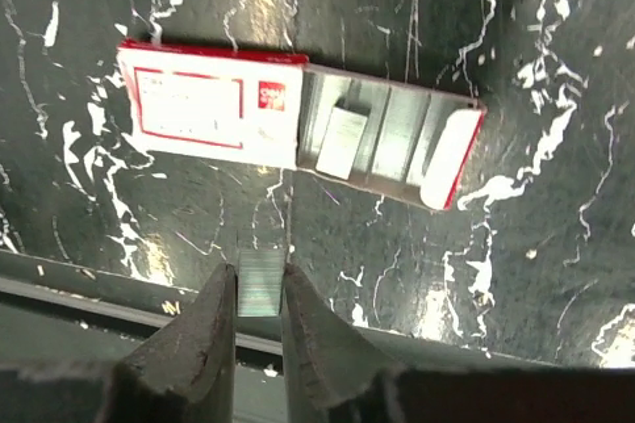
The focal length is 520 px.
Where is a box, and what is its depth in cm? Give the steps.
Position in the image: (375, 135)
Edges: (125, 81), (469, 153)
Size in pixels = √((469 - 125)² + (153 - 81)²) = 351 px
Physical size ≈ 12.3 cm
Depth = focal length × physical size / size in pixels = 520 × 12.3 / 351 = 18.2 cm
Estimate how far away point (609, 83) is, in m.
0.153
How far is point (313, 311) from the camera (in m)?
0.107
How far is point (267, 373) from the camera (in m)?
0.270
